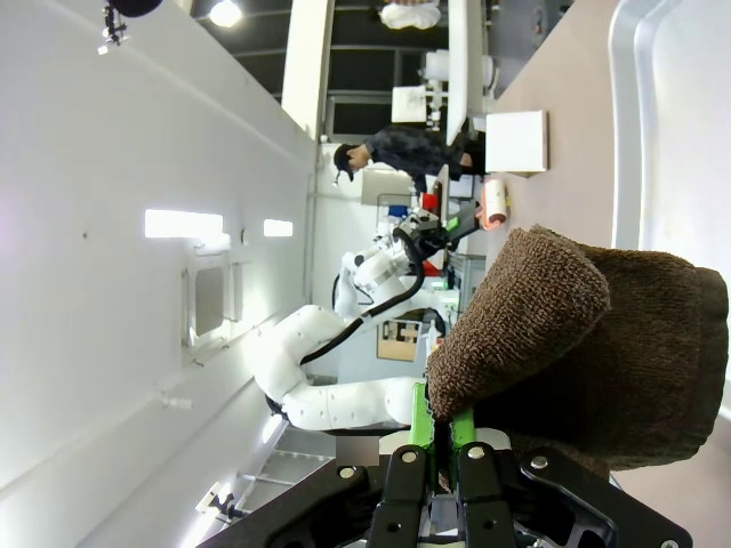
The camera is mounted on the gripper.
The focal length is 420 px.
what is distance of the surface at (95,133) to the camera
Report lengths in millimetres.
1750 millimetres, roughly.
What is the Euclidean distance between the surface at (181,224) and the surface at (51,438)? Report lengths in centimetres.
It comes to 172.5 centimetres.
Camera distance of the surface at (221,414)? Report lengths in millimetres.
Roughly 3427 millimetres from the viewpoint.
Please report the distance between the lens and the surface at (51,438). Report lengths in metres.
That's 1.483 metres.
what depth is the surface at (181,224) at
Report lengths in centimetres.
The surface at (181,224) sits about 275.1 centimetres away.
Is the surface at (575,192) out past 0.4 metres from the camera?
yes
